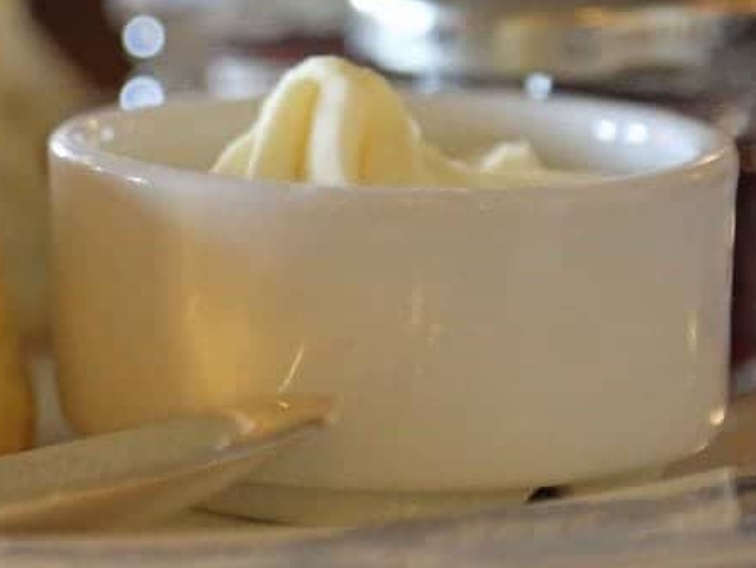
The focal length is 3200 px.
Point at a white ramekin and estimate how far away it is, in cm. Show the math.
Location: (404, 290)
Edge pixels: (55, 275), (728, 312)
Apparent size = sqrt((728 - 55)^2 + (312 - 275)^2) = 674 px
Physical size ≈ 5.8 cm
Distance = focal length * physical size / apparent size = 3200 * 5.8 / 674 = 27.5 cm
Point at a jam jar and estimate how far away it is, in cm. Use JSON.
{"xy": [611, 51], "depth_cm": 33.3}
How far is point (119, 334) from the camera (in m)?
0.286
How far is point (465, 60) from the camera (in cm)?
34.0
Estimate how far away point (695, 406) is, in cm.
28.4
